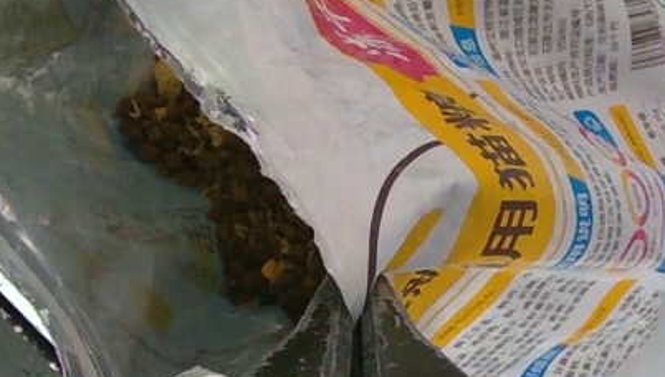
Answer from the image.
What's the distance to the point at (177, 290) from the camera position? Tell me briefly. Maybe 27.3 cm.
What's the distance to the point at (143, 321) from the camera position? Tell me briefly. Maybe 25.3 cm.
What's the distance to the point at (32, 37) from the camera position? Tell me briefly. Maybe 28.1 cm.
What's the distance to the point at (42, 235) from the camera position? Tell me briefly. Maybe 24.8 cm.
What's the distance to the point at (65, 262) from the camera position? Tell me briefly. Maybe 24.8 cm.
